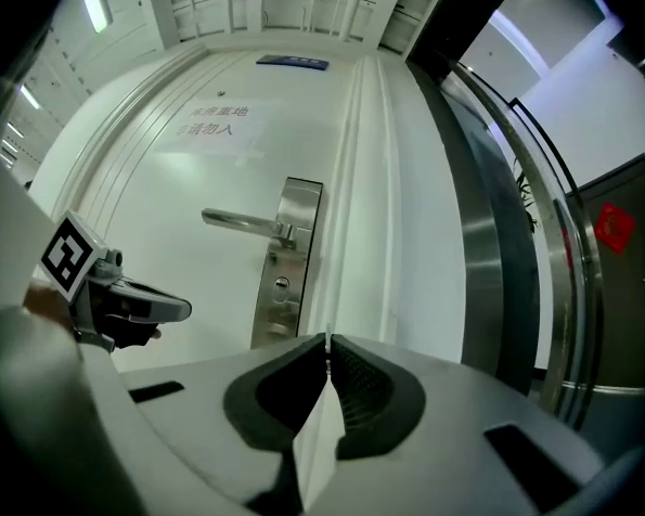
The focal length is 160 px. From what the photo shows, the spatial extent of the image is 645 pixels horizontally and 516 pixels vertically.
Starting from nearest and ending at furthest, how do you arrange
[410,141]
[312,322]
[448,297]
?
[312,322] → [448,297] → [410,141]

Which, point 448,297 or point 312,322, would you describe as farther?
point 448,297

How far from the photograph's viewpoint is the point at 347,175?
0.272 metres

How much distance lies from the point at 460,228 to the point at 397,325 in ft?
0.876

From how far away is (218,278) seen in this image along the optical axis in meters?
0.244

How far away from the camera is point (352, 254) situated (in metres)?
0.237

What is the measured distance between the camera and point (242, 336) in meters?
0.228

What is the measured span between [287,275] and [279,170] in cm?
20.9

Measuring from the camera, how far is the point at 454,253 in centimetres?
27.8

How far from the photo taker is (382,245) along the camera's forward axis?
233mm

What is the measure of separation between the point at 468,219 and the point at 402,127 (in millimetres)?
288

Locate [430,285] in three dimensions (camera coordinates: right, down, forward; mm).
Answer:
(190, 49, 253)

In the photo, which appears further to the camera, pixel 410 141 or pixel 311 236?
pixel 410 141

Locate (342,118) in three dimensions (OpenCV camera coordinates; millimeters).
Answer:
(49, -368, 353)

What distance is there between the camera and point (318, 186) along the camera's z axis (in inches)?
11.51

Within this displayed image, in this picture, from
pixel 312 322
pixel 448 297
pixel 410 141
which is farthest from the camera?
pixel 410 141

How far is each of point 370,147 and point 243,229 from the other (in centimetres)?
27.9

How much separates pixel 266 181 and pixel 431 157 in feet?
1.338

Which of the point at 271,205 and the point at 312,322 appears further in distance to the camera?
the point at 271,205

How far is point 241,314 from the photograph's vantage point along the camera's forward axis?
0.774 ft

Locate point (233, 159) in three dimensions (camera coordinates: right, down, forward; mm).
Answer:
(-187, -205, 291)

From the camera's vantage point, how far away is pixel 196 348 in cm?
21.2

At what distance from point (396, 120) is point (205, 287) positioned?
1.864 feet
